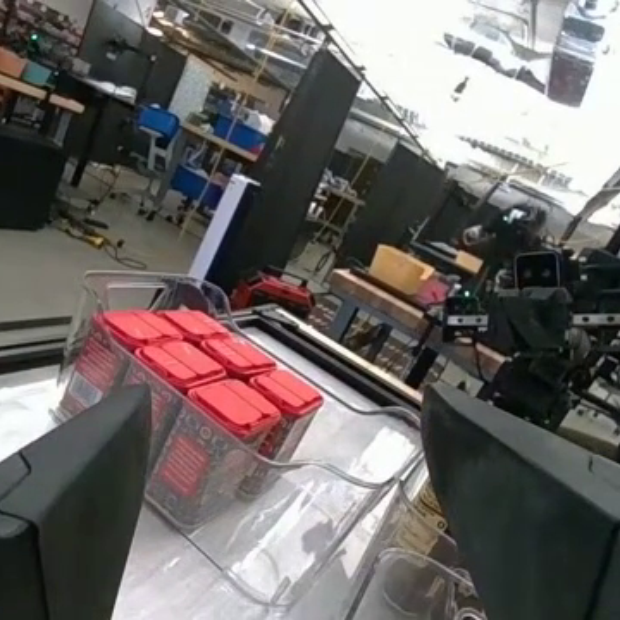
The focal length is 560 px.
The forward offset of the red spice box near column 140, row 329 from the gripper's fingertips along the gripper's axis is 28.3 centimeters.
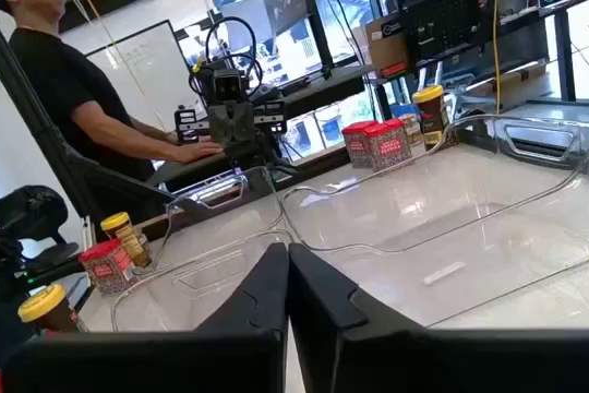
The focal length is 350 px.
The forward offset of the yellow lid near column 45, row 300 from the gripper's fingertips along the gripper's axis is 22.4 centimeters.
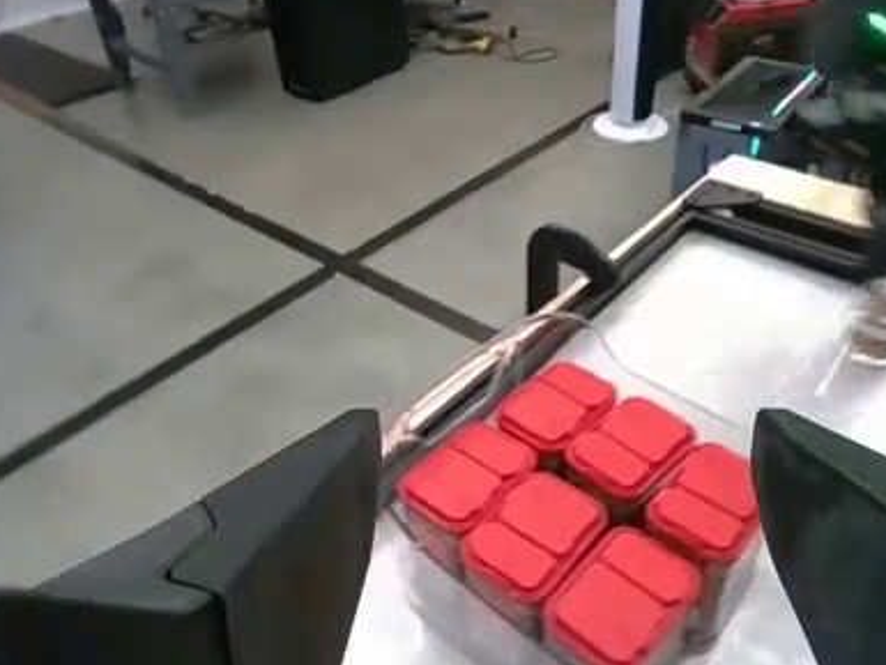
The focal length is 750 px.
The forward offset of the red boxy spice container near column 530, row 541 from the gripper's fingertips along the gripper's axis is 19.5 centimeters.
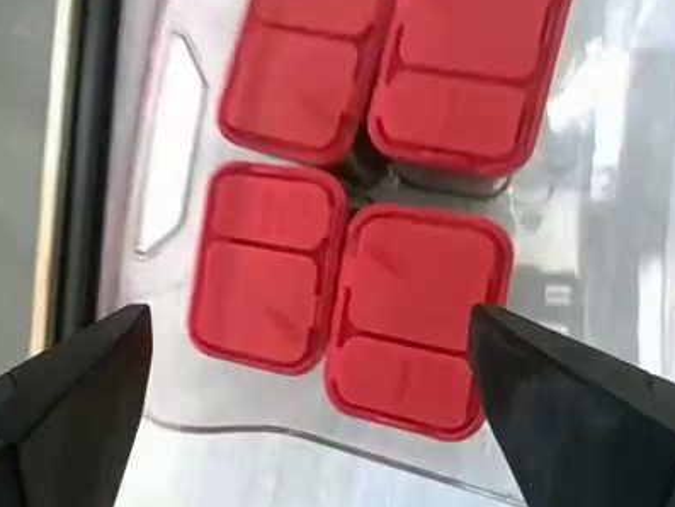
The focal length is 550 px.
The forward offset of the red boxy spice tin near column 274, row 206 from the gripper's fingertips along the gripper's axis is 7.1 centimeters.
